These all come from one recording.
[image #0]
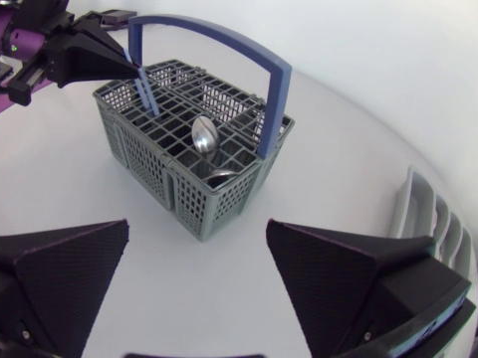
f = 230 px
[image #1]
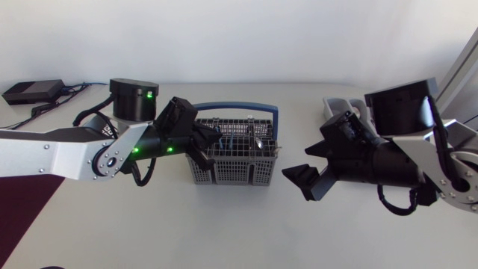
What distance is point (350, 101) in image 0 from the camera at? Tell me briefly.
Maybe 23.8 in.
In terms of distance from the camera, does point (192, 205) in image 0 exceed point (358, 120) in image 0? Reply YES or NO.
NO
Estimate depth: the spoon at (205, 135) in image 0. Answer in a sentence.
The spoon at (205, 135) in image 0 sits about 7.5 in away.
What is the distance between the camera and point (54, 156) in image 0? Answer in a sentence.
I'd estimate 11.6 in.
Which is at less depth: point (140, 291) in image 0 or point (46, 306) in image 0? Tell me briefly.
Point (46, 306) in image 0, I think.
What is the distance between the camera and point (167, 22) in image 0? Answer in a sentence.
I'd estimate 7.1 in.
